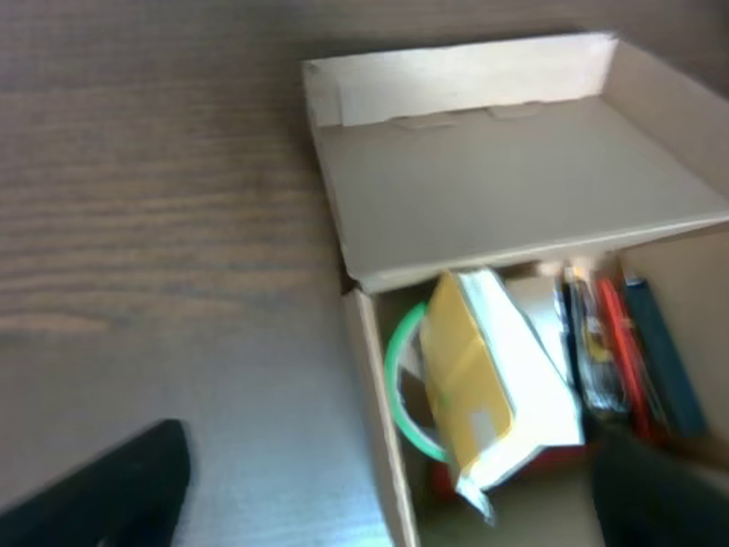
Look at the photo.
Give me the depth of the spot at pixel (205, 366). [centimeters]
28.9 centimetres
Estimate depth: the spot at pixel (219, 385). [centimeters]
28.9 centimetres
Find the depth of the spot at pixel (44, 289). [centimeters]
28.2 centimetres
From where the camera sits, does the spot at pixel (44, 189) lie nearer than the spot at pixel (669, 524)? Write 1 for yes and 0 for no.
0
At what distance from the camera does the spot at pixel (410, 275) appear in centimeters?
20.8 centimetres
